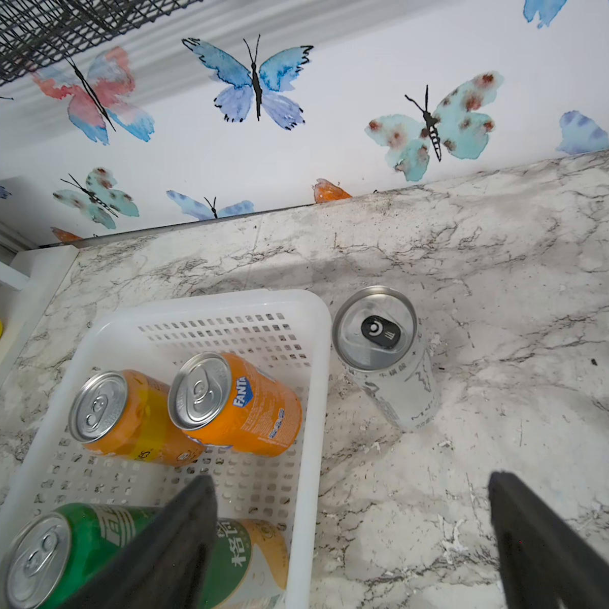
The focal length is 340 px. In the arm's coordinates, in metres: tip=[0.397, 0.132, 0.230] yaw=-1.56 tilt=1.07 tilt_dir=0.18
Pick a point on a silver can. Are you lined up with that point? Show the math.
Silver can: pixel (377, 333)
Where the gripper would land if lowered vertically: (424, 528)
Error right in the image ≈ -0.003 m
Error up in the image ≈ 0.088 m
Image right, in the arm's axes = (cos(yaw), sin(yaw)) = (cos(-1.56), sin(-1.56)) = (0.011, -1.000)
Image up, in the arm's axes = (-sin(yaw), cos(yaw)) = (1.000, 0.011)
Move = error right × image right + error up × image up = -0.003 × (0.011, -1.000) + 0.088 × (1.000, 0.011) = (0.088, 0.004) m
New position = tip + move = (0.397, 0.132) + (0.088, 0.004) = (0.485, 0.136) m
Length of the move = √(0.088² + 0.004²) = 0.088 m
Lined up (within 0.02 m)? 0.088 ≥ 0.02, so no
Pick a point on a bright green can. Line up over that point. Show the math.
Bright green can: pixel (66, 544)
Where the gripper would land if lowered vertically: (424, 528)
Error right in the image ≈ -0.226 m
Error up in the image ≈ -0.014 m
Image right, in the arm's axes = (cos(yaw), sin(yaw)) = (cos(-1.56), sin(-1.56)) = (0.011, -1.000)
Image up, in the arm's axes = (-sin(yaw), cos(yaw)) = (1.000, 0.011)
Move = error right × image right + error up × image up = -0.226 × (0.011, -1.000) + (-0.014) × (1.000, 0.011) = (-0.016, 0.226) m
New position = tip + move = (0.397, 0.132) + (-0.016, 0.226) = (0.381, 0.358) m
Length of the move = √((-0.016)² + 0.226²) = 0.227 m
Lined up before moving (within 0.02 m)? 0.227 ≥ 0.02, so no
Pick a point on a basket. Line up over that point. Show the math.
Basket: pixel (269, 326)
Where the gripper would land if lowered vertically: (424, 528)
Error right in the image ≈ -0.114 m
Error up in the image ≈ 0.143 m
Image right, in the arm's axes = (cos(yaw), sin(yaw)) = (cos(-1.56), sin(-1.56)) = (0.011, -1.000)
Image up, in the arm's axes = (-sin(yaw), cos(yaw)) = (1.000, 0.011)
Move = error right × image right + error up × image up = -0.114 × (0.011, -1.000) + 0.143 × (1.000, 0.011) = (0.142, 0.116) m
New position = tip + move = (0.397, 0.132) + (0.142, 0.116) = (0.539, 0.248) m
Length of the move = √(0.142² + 0.116²) = 0.183 m
Lined up before moving (within 0.02 m)? 0.183 ≥ 0.02, so no
